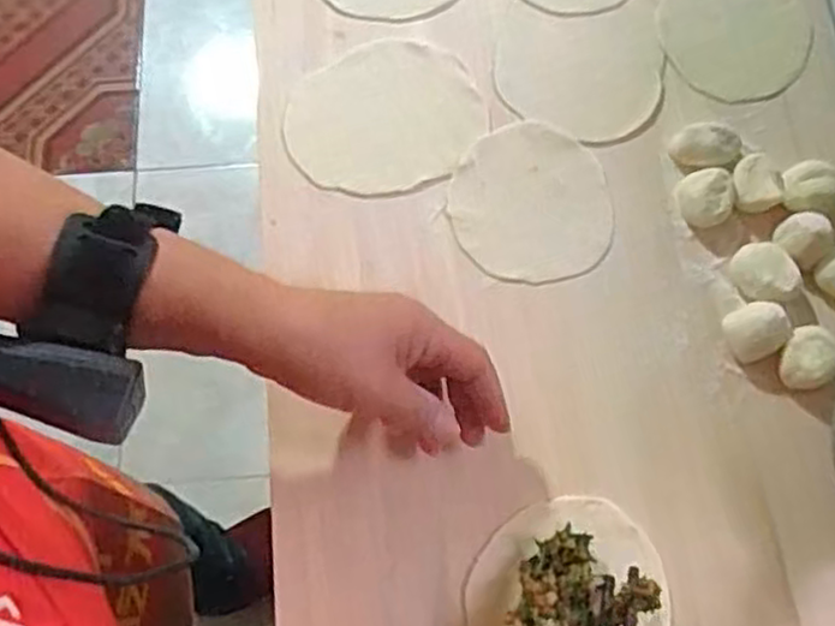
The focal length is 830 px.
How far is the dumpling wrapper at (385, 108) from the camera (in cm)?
50.5
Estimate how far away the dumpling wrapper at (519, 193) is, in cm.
49.3
